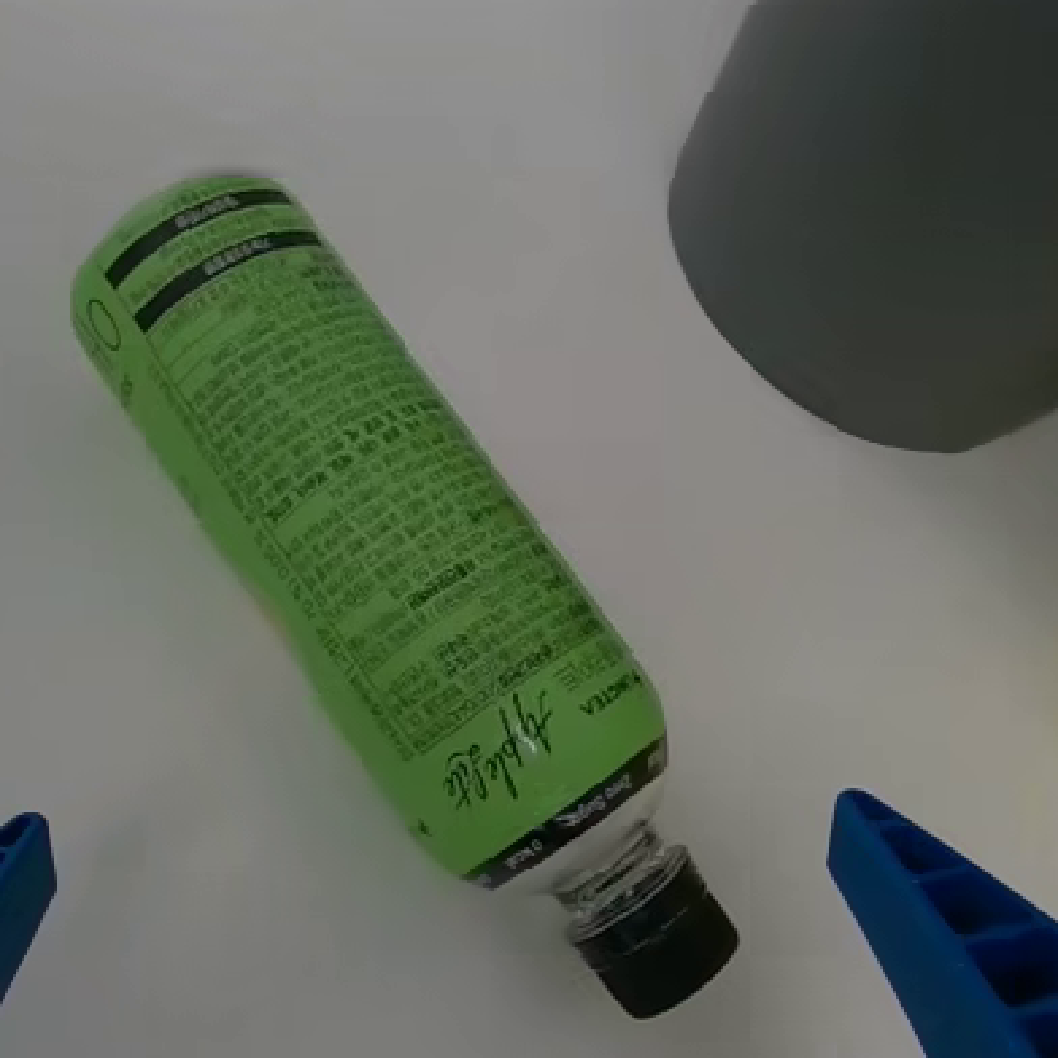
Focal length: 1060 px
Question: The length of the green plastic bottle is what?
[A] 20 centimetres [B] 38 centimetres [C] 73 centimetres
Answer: A

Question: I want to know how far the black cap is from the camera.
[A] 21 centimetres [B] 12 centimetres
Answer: A

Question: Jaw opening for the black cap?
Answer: 3 centimetres

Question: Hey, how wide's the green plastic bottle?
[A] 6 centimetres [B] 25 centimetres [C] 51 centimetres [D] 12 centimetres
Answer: A

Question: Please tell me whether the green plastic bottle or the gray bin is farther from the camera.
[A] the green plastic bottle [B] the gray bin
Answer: B

